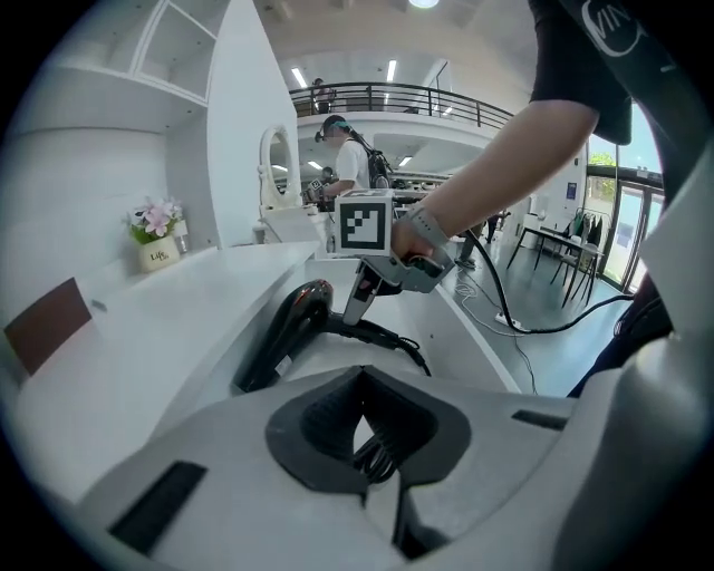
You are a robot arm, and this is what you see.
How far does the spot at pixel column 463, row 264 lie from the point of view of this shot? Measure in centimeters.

251 cm

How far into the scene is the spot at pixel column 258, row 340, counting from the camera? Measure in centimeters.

24 cm

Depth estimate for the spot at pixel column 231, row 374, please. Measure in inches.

7 in

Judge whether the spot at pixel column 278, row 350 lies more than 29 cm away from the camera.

nope

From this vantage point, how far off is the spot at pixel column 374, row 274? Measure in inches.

9 in

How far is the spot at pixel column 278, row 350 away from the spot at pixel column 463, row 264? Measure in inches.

117 in

